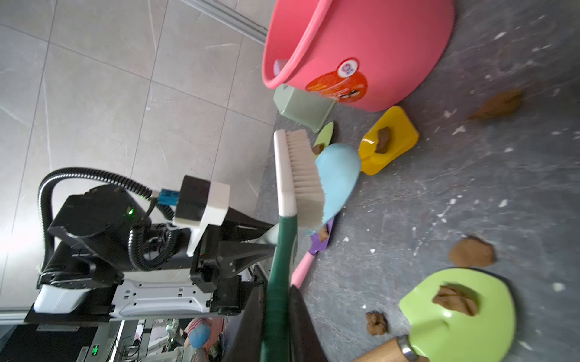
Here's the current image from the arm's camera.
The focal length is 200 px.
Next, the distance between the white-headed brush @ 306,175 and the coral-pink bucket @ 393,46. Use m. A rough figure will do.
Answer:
~0.20 m.
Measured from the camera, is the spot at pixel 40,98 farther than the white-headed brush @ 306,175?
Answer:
Yes.
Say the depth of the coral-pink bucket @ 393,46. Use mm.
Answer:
~225 mm.
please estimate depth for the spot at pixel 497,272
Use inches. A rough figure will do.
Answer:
~7 in.
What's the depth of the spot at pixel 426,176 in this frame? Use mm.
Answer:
~241 mm.
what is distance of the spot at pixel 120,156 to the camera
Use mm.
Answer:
~655 mm.
